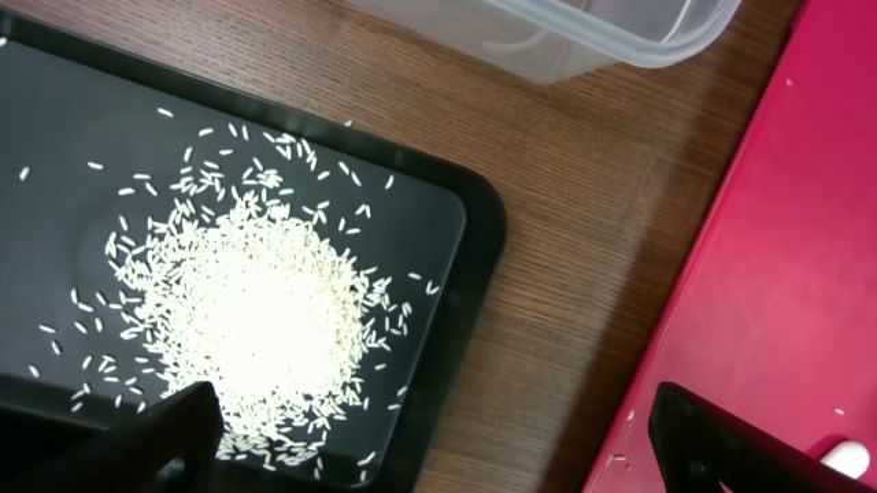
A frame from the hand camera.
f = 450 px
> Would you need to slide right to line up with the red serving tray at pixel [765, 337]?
Yes.
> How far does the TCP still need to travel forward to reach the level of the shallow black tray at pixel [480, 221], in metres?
Approximately 0.127 m.
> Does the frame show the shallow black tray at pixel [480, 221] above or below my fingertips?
Above.
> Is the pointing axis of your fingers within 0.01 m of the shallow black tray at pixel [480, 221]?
No.
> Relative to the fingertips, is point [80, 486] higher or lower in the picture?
Lower.
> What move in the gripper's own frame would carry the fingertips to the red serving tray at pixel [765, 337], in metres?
Right 0.180 m, down 0.079 m, forward 0.126 m.
